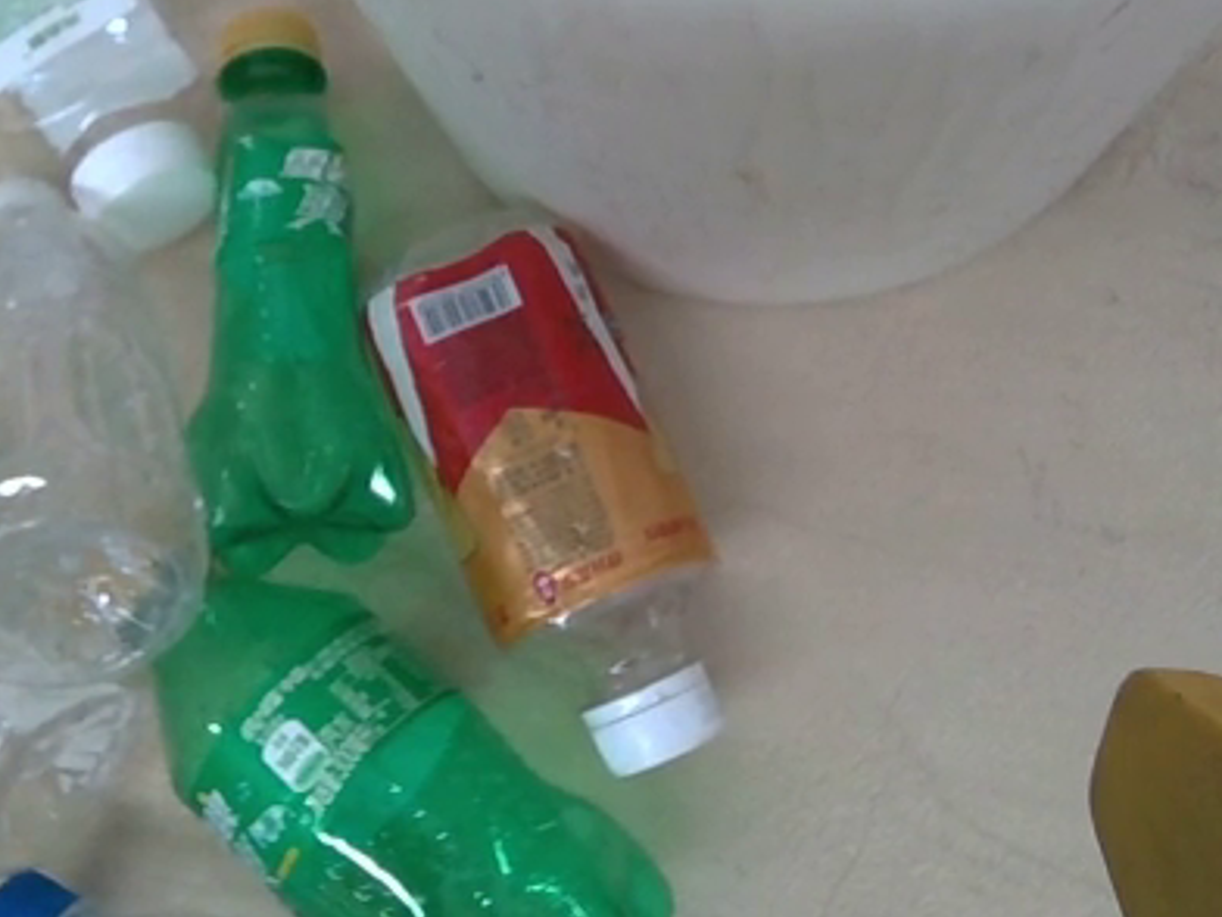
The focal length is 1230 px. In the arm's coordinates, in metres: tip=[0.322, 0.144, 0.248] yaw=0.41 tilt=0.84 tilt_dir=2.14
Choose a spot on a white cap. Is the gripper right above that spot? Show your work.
White cap: at (659, 722)
Where the gripper would land: (646, 742)
Offset right in the picture ≈ 0.004 m
Offset up in the picture ≈ 0.004 m
Picture right, in the arm's axes = (cos(yaw), sin(yaw)) = (cos(0.41), sin(0.41)) = (0.917, 0.399)
Picture up, in the arm's axes = (-sin(yaw), cos(yaw)) = (-0.399, 0.917)
Move = offset right · picture right + offset up · picture up = 0.004 · (0.917, 0.399) + 0.004 · (-0.399, 0.917) = (0.002, 0.005) m
Goal = tip + move = (0.322, 0.144) + (0.002, 0.005) = (0.324, 0.149) m
Distance to move = √(0.002² + 0.005²) = 0.005 m
Lined up (within 0.02 m)? 0.005 < 0.02, so yes
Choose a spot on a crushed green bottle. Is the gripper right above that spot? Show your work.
Crushed green bottle: at (500, 902)
Where the gripper would land: (646, 742)
Offset right in the picture ≈ -0.030 m
Offset up in the picture ≈ -0.032 m
Picture right, in the arm's axes = (cos(yaw), sin(yaw)) = (cos(0.41), sin(0.41)) = (0.917, 0.399)
Picture up, in the arm's axes = (-sin(yaw), cos(yaw)) = (-0.399, 0.917)
Move = offset right · picture right + offset up · picture up = -0.030 · (0.917, 0.399) + (-0.032) · (-0.399, 0.917) = (-0.015, -0.041) m
Goal = tip + move = (0.322, 0.144) + (-0.015, -0.041) = (0.307, 0.103) m
Distance to move = √((-0.015)² + (-0.041)²) = 0.044 m
Lined up (within 0.02 m)? 0.044 ≥ 0.02, so no
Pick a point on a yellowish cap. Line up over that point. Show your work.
Yellowish cap: at (257, 29)
Where the gripper would land: (646, 742)
Offset right in the picture ≈ -0.103 m
Offset up in the picture ≈ 0.194 m
Picture right, in the arm's axes = (cos(yaw), sin(yaw)) = (cos(0.41), sin(0.41)) = (0.917, 0.399)
Picture up, in the arm's axes = (-sin(yaw), cos(yaw)) = (-0.399, 0.917)
Move = offset right · picture right + offset up · picture up = -0.103 · (0.917, 0.399) + 0.194 · (-0.399, 0.917) = (-0.172, 0.137) m
Goal = tip + move = (0.322, 0.144) + (-0.172, 0.137) = (0.150, 0.281) m
Distance to move = √((-0.172)² + 0.137²) = 0.220 m
Lined up already (within 0.02 m)? 0.220 ≥ 0.02, so no
